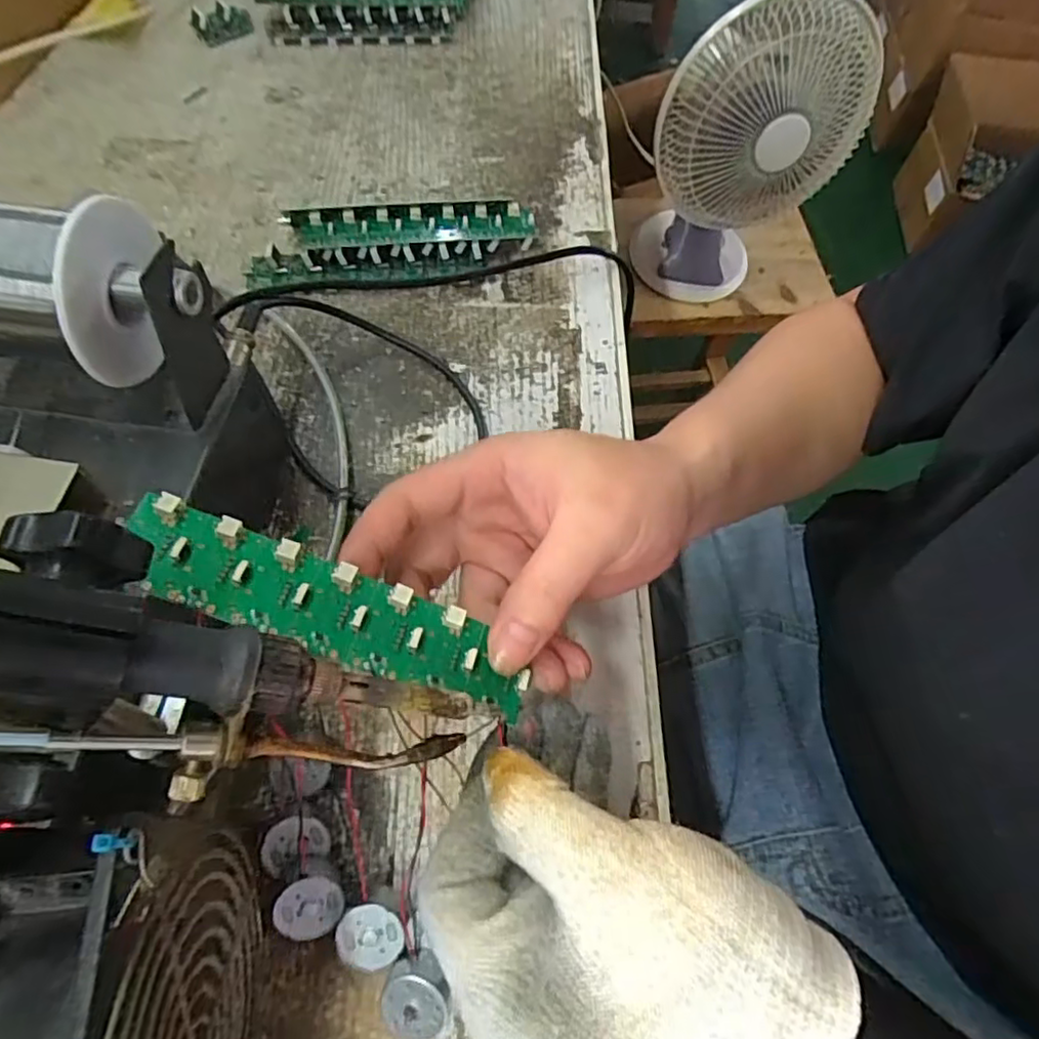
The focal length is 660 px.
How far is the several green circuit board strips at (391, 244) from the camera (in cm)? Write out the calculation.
Edges: (252, 257), (534, 237)
Actual size ≈ 17.0 cm
Size in pixels = √((534 − 252)² + (257 − 237)²) = 283 px
Depth = focal length × actual size ÷ size in pixels = 660 × 17.0 ÷ 283 = 39.6 cm
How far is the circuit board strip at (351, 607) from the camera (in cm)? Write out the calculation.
Edges: (124, 524), (528, 680)
Actual size ≈ 14.2 cm
Size in pixels = √((528 − 124)² + (680 − 524)²) = 433 px
Depth = focal length × actual size ÷ size in pixels = 660 × 14.2 ÷ 433 = 21.6 cm
